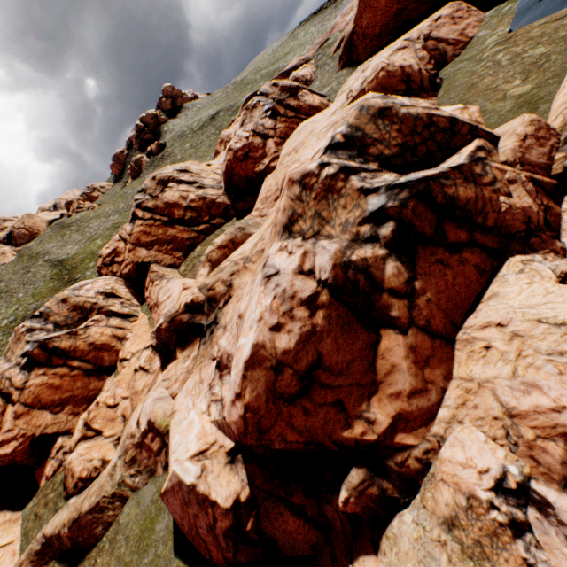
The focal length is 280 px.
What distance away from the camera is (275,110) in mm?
28625

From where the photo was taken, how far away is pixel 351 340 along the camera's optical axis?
8.63 meters

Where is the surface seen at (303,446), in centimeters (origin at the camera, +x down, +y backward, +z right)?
(494, -861, 61)

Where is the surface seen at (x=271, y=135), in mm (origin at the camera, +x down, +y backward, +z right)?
(-14520, -27906, -1177)

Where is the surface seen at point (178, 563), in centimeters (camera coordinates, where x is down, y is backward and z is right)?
(1083, -1095, -406)

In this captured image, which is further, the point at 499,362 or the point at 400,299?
the point at 400,299

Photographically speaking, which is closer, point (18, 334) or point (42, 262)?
point (18, 334)

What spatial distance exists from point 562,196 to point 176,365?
19.7m

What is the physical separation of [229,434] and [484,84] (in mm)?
24582

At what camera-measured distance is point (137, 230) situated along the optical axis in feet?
97.2

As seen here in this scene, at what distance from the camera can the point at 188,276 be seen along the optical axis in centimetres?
2592

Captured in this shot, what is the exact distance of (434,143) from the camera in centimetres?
1084

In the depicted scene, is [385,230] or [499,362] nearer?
[499,362]

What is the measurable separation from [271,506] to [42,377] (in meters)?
21.4

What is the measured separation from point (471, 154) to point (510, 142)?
210 centimetres

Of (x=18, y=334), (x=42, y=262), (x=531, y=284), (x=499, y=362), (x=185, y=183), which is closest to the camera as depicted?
(x=499, y=362)

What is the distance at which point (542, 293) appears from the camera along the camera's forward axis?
7.16 meters

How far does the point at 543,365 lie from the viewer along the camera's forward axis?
19.9ft

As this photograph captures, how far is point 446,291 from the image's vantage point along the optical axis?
27.5 ft

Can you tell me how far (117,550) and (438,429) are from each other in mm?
15316

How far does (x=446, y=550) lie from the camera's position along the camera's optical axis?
6094 mm

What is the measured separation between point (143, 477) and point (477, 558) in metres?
14.7

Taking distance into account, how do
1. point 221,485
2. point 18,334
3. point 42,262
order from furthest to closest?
point 42,262 > point 18,334 > point 221,485
